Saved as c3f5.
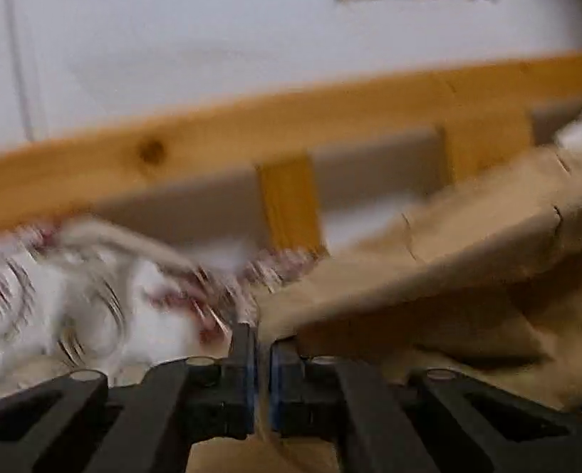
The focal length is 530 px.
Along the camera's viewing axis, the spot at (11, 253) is 33.7 cm out.
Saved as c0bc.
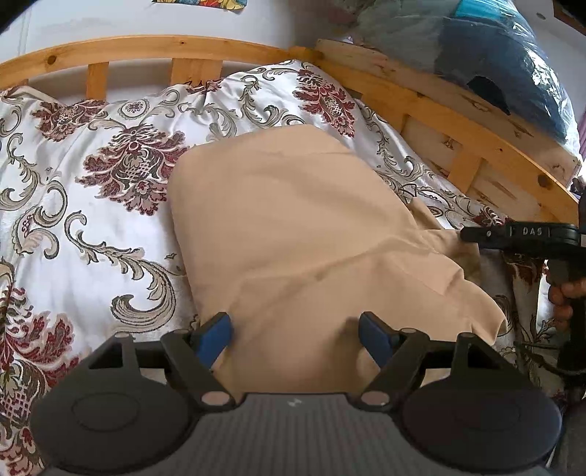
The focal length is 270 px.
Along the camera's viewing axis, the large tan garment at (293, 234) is 18.8 cm out.
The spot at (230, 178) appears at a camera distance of 21.5 cm.
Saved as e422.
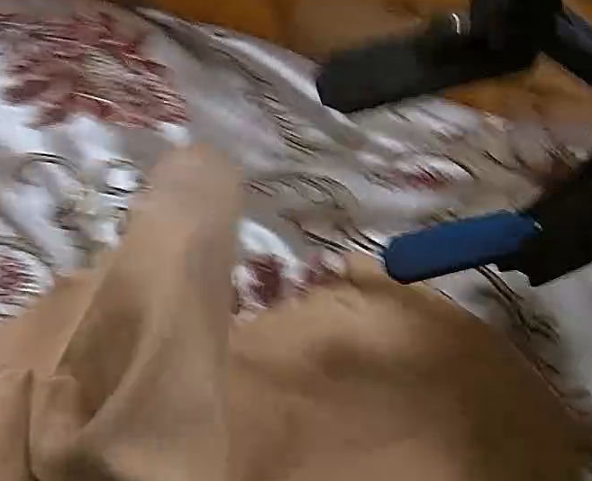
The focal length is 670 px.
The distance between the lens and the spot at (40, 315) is 36.5 cm.
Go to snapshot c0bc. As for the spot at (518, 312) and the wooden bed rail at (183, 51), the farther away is the wooden bed rail at (183, 51).
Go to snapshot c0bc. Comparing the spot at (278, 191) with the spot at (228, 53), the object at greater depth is the spot at (228, 53).
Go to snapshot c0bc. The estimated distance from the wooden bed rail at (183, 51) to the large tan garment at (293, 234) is 52.9 cm.
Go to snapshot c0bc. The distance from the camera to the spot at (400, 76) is 47.2 cm.
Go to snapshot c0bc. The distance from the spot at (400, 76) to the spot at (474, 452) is 64.3 cm.
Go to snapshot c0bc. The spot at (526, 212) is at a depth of 36.7 cm.
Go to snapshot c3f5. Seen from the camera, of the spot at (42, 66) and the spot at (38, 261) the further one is the spot at (42, 66).
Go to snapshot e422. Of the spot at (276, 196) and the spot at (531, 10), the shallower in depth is the spot at (531, 10).
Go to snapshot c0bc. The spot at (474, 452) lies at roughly 3.4 cm from the camera.
